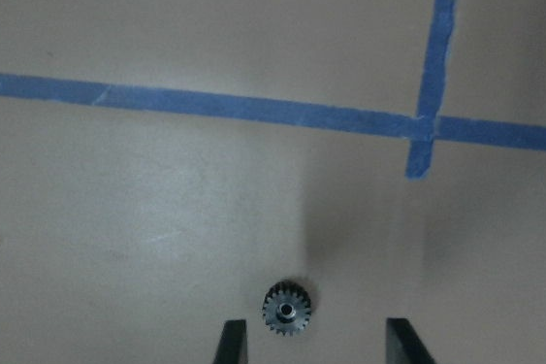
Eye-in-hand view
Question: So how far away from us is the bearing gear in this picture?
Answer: Close to 0.203 m.

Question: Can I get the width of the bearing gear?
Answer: Approximately 0.022 m.

